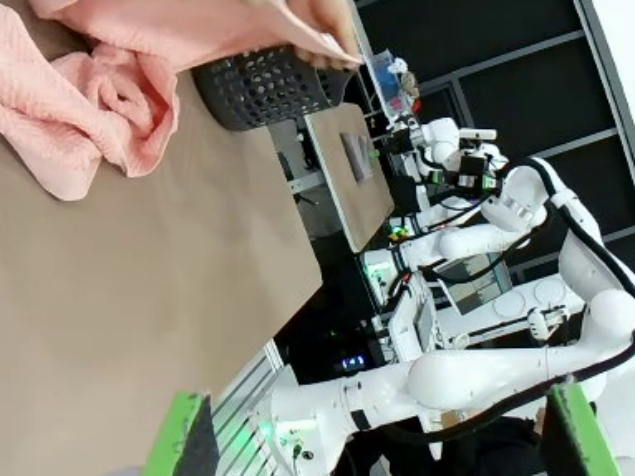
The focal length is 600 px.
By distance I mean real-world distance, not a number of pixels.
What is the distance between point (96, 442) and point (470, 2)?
439.7 cm

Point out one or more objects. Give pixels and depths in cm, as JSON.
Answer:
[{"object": "towel", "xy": [60, 103], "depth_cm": 53.1}]

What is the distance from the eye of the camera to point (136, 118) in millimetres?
694

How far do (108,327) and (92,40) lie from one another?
34.9cm

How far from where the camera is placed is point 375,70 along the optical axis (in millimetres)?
4238

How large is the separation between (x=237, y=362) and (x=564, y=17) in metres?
4.148

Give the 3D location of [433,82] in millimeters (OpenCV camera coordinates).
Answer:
(871, -1192, 4422)

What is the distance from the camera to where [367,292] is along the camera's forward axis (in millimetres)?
2090

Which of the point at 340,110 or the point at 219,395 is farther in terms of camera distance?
the point at 340,110

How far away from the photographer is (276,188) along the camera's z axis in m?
1.194

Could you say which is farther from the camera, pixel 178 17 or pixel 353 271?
pixel 353 271

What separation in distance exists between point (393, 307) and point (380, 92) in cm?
225.2

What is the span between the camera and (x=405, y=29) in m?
4.410

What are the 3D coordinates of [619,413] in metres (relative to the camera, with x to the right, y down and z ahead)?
(2.033, 1.215, 3.617)

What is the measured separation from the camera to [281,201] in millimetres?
1197

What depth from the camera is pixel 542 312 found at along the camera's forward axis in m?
2.961

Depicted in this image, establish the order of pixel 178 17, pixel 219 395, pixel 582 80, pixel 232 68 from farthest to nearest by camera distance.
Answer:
pixel 582 80
pixel 232 68
pixel 219 395
pixel 178 17

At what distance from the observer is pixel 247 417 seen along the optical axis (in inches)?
42.33
